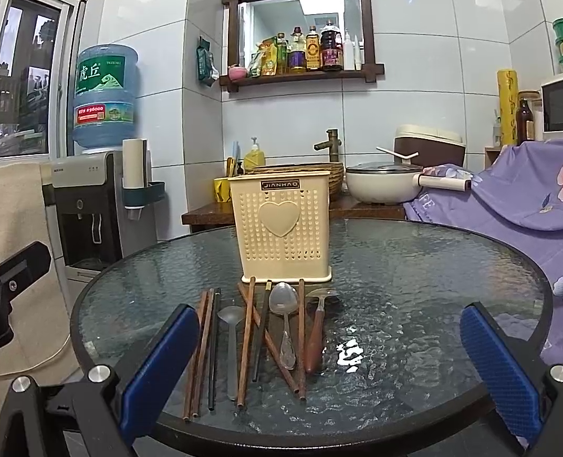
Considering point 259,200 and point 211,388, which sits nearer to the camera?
point 211,388

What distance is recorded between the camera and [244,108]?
1.50 meters

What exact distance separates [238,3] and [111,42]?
0.67 m

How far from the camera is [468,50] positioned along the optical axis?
3.946 ft

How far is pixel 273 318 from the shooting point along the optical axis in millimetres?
366

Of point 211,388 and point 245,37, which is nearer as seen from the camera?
point 211,388

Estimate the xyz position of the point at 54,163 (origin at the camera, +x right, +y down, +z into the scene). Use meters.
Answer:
(-0.870, -0.224, 0.984)

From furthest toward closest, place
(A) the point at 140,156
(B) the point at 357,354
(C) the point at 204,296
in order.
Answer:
1. (A) the point at 140,156
2. (C) the point at 204,296
3. (B) the point at 357,354

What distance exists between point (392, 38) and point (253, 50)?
684mm

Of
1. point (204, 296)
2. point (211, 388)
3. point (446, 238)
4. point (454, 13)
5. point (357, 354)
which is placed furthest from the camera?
point (454, 13)

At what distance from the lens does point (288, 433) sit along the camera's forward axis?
193 mm

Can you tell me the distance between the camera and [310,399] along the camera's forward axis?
9.01 inches

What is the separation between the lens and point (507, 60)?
3.809ft

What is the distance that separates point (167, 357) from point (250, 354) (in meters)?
0.21

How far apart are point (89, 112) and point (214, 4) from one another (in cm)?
82.9

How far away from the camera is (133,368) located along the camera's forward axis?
8.0 cm

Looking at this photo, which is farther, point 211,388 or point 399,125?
point 399,125

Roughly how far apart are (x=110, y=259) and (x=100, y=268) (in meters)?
0.07

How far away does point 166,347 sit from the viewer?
0.307 feet

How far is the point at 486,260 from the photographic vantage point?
0.47 meters

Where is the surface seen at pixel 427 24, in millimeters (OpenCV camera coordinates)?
(677, -991, 1219)

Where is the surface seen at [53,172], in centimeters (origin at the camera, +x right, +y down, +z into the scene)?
(-88.1, -19.3, 99.2)

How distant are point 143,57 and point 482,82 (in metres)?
1.56
